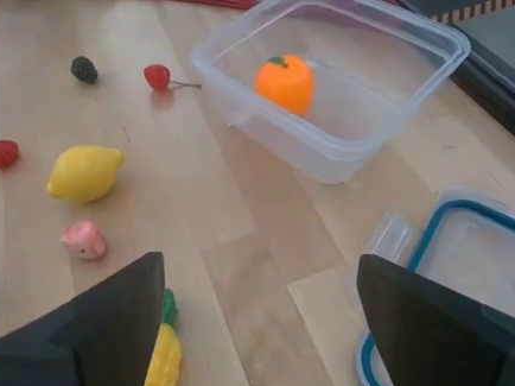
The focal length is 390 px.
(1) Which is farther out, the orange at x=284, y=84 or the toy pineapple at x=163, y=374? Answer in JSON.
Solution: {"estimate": "orange"}
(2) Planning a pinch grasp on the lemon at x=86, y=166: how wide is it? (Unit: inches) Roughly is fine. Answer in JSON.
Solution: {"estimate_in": 2}
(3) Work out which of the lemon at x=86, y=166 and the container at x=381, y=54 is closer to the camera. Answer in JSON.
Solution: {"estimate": "lemon"}
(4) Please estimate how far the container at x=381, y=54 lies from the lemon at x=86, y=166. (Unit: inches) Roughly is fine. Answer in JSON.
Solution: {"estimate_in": 13}
